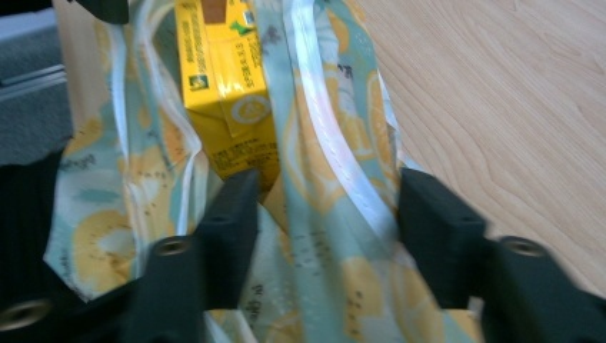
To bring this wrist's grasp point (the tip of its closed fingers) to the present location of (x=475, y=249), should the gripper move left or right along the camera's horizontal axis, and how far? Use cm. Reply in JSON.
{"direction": "right", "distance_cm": 3.0}

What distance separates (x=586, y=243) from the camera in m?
0.187

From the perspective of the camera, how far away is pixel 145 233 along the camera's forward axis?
0.371ft

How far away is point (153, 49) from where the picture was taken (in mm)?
133

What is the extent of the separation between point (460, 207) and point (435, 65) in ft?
0.745

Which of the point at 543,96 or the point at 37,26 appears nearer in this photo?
the point at 543,96

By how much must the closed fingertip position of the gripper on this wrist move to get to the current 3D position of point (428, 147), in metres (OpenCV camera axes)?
(0.082, -0.026, 0.110)

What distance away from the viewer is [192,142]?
111mm

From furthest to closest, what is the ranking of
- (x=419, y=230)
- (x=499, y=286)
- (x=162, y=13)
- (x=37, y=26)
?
(x=37, y=26)
(x=162, y=13)
(x=419, y=230)
(x=499, y=286)

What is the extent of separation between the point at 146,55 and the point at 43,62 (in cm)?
133.9

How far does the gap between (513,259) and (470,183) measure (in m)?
0.163

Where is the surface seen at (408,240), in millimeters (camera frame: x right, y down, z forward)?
(31, 20, 90)

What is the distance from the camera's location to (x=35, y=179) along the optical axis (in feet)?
0.948

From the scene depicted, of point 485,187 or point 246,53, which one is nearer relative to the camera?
point 246,53

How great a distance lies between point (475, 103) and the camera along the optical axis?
0.797 ft

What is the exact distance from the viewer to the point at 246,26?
11.8 cm

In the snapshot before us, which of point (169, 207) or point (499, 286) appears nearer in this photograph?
point (499, 286)

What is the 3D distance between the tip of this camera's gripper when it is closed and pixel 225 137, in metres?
0.043

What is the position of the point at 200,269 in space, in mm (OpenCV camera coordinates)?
(-20, 19, 62)

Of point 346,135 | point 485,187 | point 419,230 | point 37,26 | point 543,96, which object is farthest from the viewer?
point 37,26

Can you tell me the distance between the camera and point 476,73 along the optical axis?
0.851 ft

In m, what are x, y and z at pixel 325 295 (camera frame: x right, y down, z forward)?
(0.007, 0.036, 0.090)

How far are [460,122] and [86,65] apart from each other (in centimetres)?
31.5

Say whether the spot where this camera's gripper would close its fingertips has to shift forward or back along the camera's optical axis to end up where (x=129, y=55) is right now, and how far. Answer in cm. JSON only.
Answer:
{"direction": "forward", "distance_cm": 2.1}

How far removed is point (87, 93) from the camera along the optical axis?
25.2cm

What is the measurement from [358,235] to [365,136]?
0.037 meters

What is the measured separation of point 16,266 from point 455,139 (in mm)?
357
